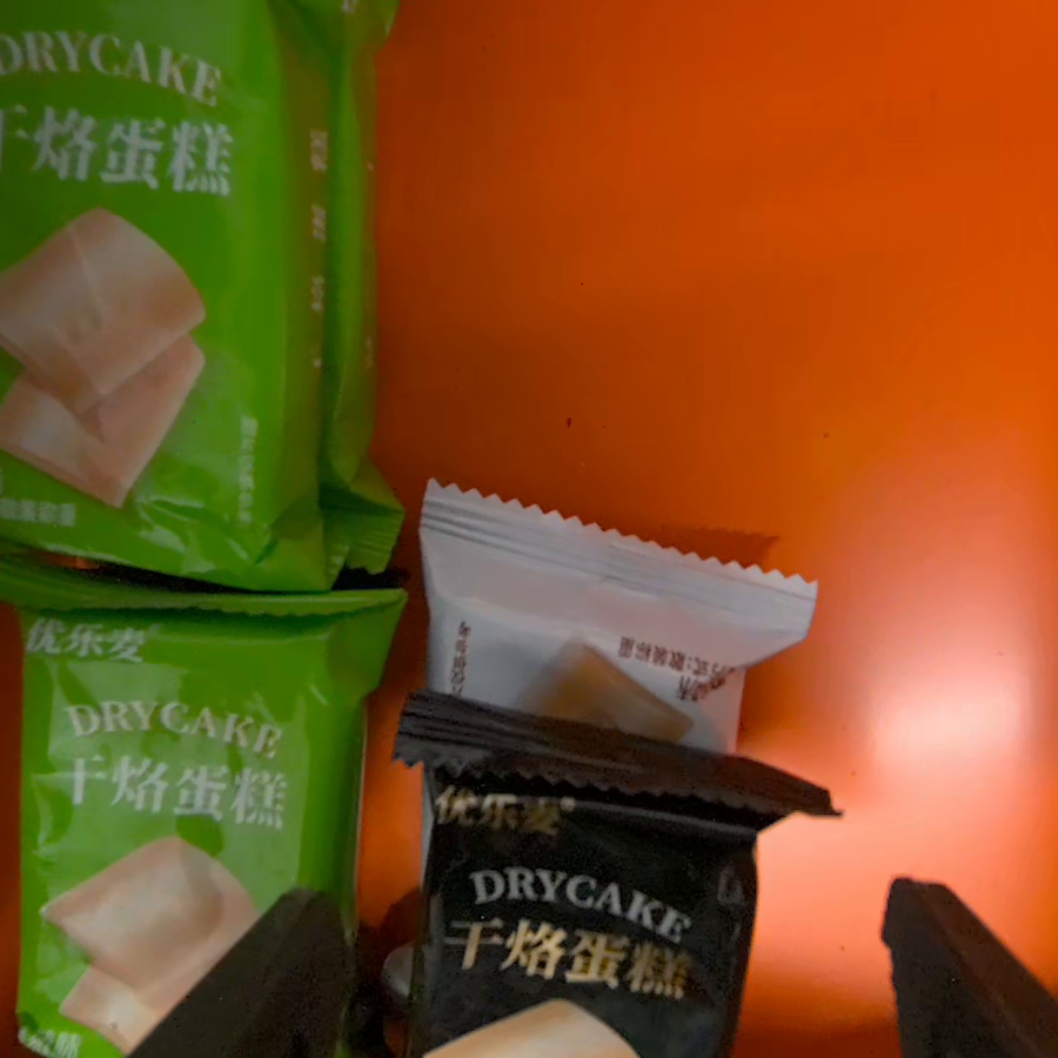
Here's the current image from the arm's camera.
### After rotating the photo 90 degrees counterclockwise, is the green cookie packet at (142,38) lower or higher than the black packet at (589,885)?
a. higher
b. lower
b. lower

### Suppose a hand passes sideways just in front of the lens, blocking the black packet at (589,885) later than the green cookie packet at (142,38). From which side, left or right, did it enter?
a. right
b. left
b. left

